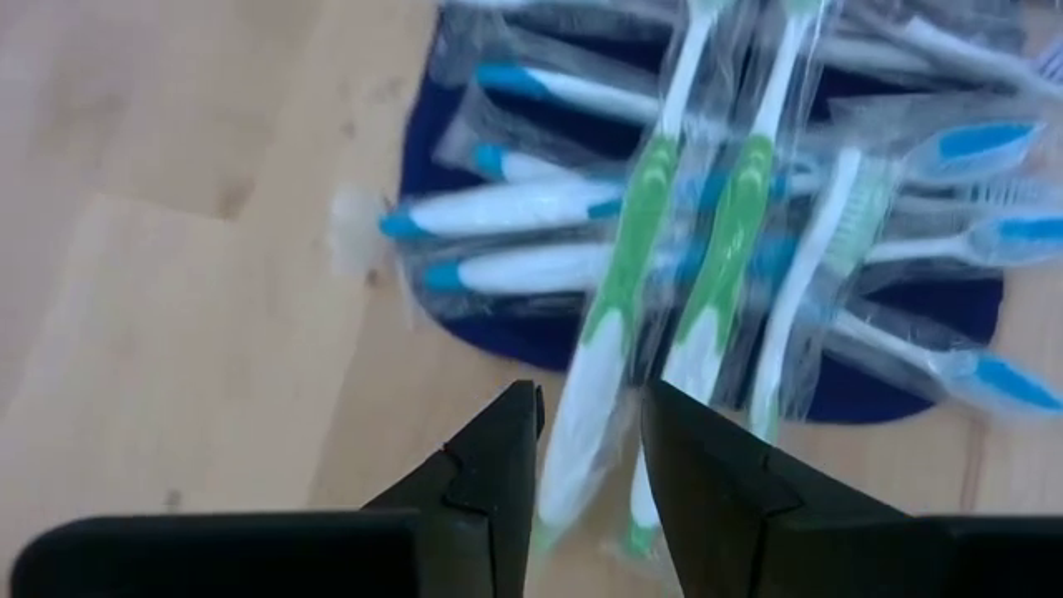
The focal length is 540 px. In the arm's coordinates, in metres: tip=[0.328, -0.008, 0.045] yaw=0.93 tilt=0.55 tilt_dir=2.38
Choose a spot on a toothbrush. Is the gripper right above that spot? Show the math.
Toothbrush: at (570, 484)
Spot straight below the gripper: (563, 401)
Offset right in the image: about 0.002 m
Offset up in the image: about -0.023 m
Image right, in the arm's axes = (cos(yaw), sin(yaw)) = (cos(0.93), sin(0.93)) = (0.598, 0.802)
Image up, in the arm's axes = (-sin(yaw), cos(yaw)) = (-0.802, 0.598)
Move = offset right * image right + offset up * image up = 0.002 * (0.598, 0.802) + (-0.023) * (-0.802, 0.598) = (0.020, -0.012) m
Target = tip + move = (0.328, -0.008) + (0.020, -0.012) = (0.348, -0.020) m
Length of the move = sqrt(0.020^2 + (-0.012)^2) = 0.023 m
Lined up (within 0.02 m)? 0.023 >= 0.02, so no
